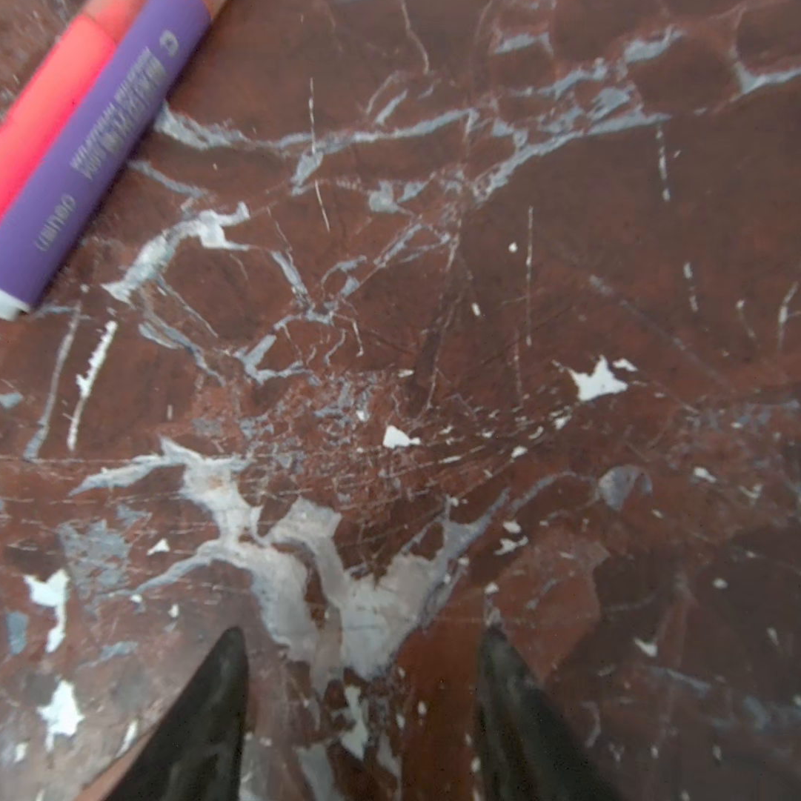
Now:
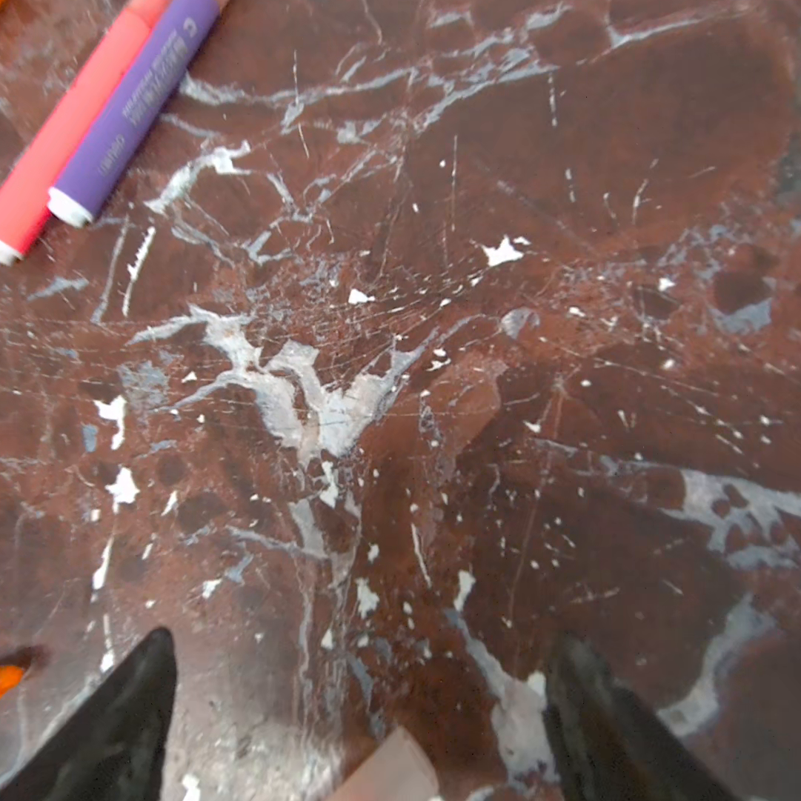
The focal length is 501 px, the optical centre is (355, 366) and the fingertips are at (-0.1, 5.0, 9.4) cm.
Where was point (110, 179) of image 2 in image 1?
[54, 253]
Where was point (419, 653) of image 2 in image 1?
out of view
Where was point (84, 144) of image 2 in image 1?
[14, 208]
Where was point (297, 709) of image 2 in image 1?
out of view
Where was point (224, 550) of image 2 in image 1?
out of view
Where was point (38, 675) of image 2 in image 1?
out of view
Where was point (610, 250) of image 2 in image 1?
[750, 385]
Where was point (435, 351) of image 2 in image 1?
[505, 525]
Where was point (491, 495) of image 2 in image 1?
[588, 750]
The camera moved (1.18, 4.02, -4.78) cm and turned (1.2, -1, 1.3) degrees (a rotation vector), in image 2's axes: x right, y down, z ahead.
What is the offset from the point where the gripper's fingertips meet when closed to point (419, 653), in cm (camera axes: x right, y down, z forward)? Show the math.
Same point in image 1: out of view, so can't triangulate
Depth ≈ 14.2 cm
Right of the camera ≈ 1.8 cm
Down from the camera ≈ 7.6 cm
From the fingertips = (right, down, depth) - fingertips = (1.8, 7.6, 14.2) - (-0.1, 5.0, 9.4) = (1.9, 2.6, 4.8) cm
Between the fingers? no
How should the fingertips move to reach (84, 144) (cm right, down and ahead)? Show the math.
Same point in image 1: (14, 208)
Lens distortion: small, but non-square pixels can throw off triangulation
Depth ≈ 17.6 cm
Right of the camera ≈ -9.5 cm
Down from the camera ≈ -7.3 cm
From the fingertips = (right, down, depth) - fingertips = (-9.5, -7.3, 17.6) - (-0.1, 5.0, 9.4) = (-9.4, -12.3, 8.2) cm
Between the fingers? no
